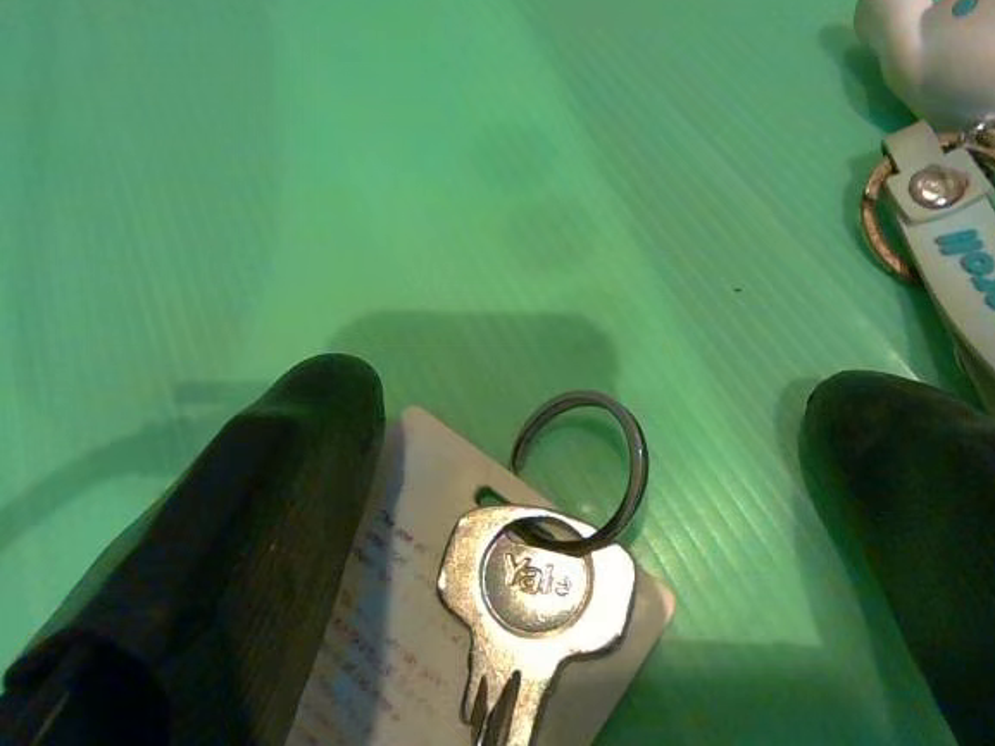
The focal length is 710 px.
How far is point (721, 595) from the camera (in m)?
0.10
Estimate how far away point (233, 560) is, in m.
0.06
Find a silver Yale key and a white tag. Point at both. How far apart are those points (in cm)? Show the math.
Silver Yale key: pixel (538, 609), depth ≈ 9.0 cm
White tag: pixel (388, 677), depth ≈ 8.9 cm
Offset in the image plane ≈ 2.1 cm
Depth offset = 9.0 - 8.9 = 0.1 cm
Straight-line distance = √(offset in the image plane² + depth offset²) = √(2.1² + 0.1²) = 2.1 cm
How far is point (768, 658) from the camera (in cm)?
9.1
